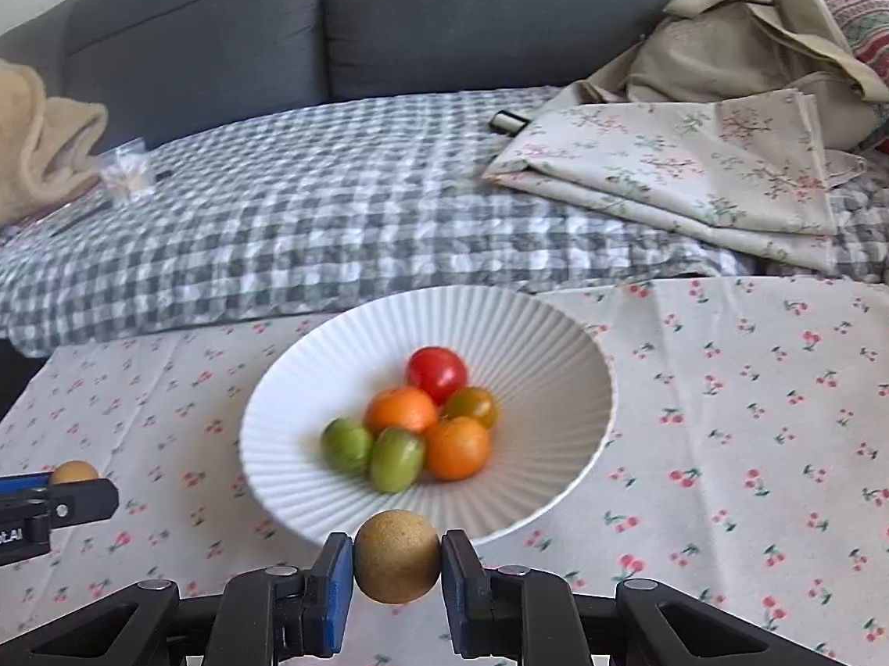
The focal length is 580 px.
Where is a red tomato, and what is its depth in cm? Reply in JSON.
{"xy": [438, 373], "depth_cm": 34.6}
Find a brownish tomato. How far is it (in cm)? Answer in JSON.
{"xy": [470, 405], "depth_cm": 33.0}
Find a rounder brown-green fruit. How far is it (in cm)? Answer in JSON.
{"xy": [396, 556], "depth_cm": 12.9}
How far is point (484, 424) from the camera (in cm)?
32.9
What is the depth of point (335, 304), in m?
0.470
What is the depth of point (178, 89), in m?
0.881
